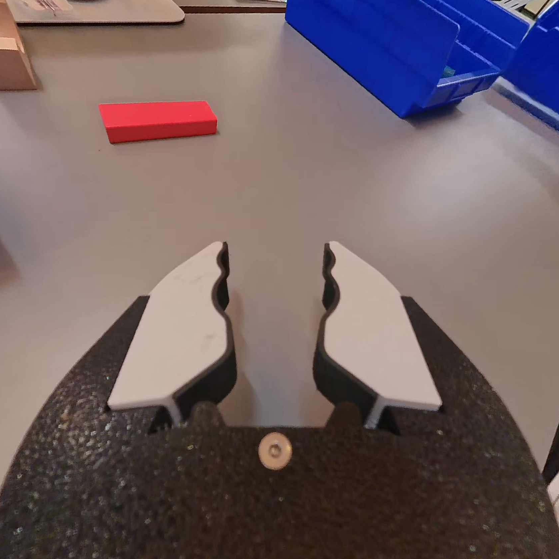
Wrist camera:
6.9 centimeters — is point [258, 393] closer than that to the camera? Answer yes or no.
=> No
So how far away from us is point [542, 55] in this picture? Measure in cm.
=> 48.1
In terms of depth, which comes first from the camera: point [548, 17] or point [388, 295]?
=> point [388, 295]
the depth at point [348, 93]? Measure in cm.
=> 35.2
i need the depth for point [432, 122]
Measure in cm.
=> 37.2
